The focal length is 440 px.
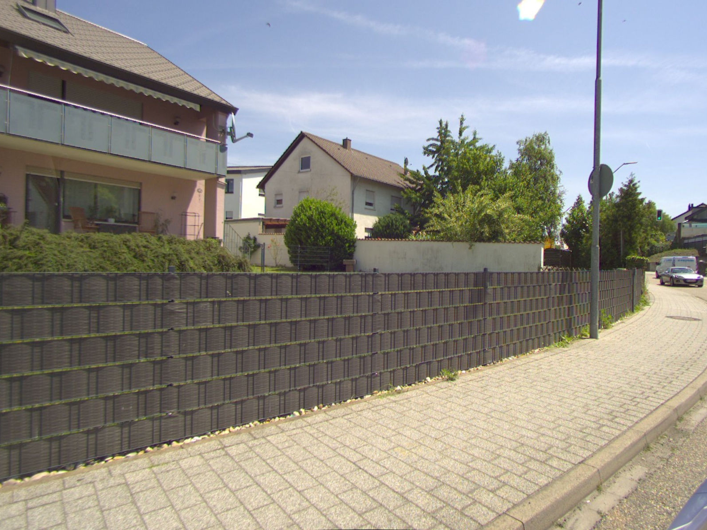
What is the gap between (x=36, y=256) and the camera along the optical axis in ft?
36.7

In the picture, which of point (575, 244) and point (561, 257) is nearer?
point (575, 244)

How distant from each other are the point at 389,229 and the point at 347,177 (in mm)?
4774

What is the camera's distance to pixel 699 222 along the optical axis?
2706 inches

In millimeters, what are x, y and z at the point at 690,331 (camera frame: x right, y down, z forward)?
(6752, 1290, 8545)

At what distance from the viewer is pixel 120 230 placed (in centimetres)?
1525

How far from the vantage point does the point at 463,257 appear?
19.0m

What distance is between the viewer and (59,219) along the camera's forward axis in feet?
47.4

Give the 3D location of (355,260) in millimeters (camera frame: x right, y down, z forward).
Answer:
(101, -212, 22187)

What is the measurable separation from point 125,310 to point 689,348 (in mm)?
8175

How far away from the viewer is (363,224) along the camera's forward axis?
1280 inches

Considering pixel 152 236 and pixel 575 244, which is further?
pixel 575 244

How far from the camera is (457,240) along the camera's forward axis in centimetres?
1915

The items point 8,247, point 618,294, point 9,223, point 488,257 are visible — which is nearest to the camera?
point 618,294

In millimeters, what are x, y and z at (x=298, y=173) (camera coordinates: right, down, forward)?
(-4331, -6931, 34732)

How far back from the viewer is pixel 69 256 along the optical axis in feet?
38.0

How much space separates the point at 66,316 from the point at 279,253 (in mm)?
24118

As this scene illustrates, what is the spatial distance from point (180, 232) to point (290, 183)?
18.6 meters

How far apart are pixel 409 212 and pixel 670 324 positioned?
93.4 feet

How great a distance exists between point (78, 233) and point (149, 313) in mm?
11077

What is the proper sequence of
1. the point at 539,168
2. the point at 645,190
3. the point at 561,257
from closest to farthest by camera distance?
the point at 645,190
the point at 539,168
the point at 561,257

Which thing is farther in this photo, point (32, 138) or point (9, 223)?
point (9, 223)

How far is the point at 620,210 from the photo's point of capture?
67.2 ft
